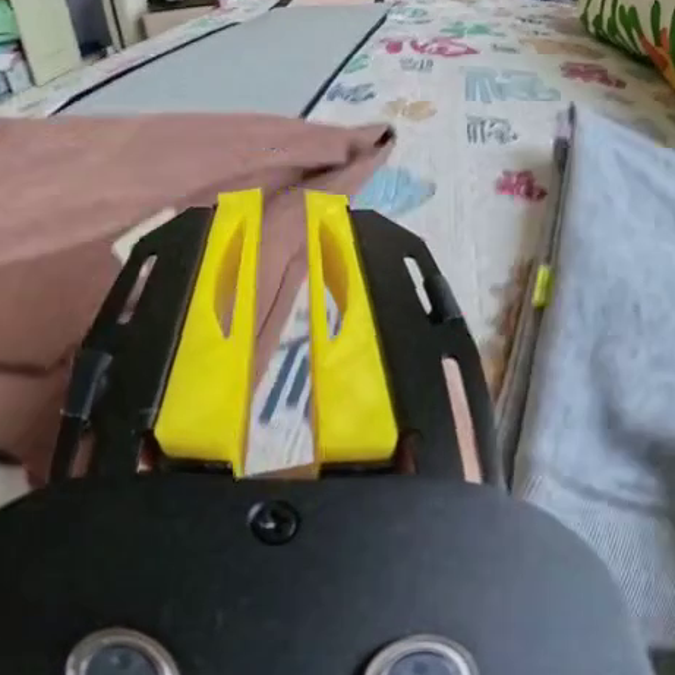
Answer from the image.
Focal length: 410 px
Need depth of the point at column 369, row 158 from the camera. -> The estimated depth of the point at column 369, row 158 from the camera is 0.454 m.
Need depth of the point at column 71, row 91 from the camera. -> The estimated depth of the point at column 71, row 91 from the camera is 0.811 m.
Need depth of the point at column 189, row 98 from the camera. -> The estimated depth of the point at column 189, row 98 from the camera is 0.670 m.
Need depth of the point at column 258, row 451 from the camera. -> The estimated depth of the point at column 258, row 451 from the camera is 0.265 m.
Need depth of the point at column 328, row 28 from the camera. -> The estimated depth of the point at column 328, row 28 from the camera is 1.038 m.
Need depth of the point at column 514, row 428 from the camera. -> The estimated depth of the point at column 514, row 428 from the camera is 0.264 m.
